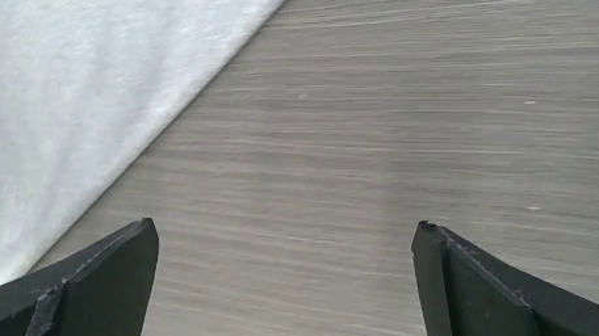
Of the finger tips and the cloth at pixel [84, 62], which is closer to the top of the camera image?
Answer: the cloth at pixel [84, 62]
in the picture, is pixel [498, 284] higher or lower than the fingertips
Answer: lower
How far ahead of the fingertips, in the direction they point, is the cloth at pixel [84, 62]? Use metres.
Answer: approximately 0.316 metres
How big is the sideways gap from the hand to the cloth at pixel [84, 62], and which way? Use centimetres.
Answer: left by 20.0 centimetres
